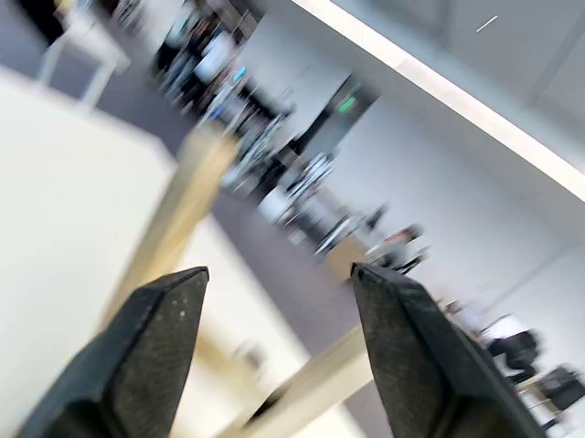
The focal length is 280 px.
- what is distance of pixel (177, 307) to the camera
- Around 7.7 centimetres.
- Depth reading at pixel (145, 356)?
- Its depth is about 6.1 centimetres.
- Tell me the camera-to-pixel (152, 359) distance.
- 6.3 centimetres or so.
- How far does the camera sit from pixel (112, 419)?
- Roughly 5.3 centimetres from the viewpoint.
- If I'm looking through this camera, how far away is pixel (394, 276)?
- Somewhere near 8.0 centimetres.
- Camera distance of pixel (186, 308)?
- It's roughly 8.3 centimetres from the lens.
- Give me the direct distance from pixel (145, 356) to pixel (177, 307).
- ~1.7 centimetres
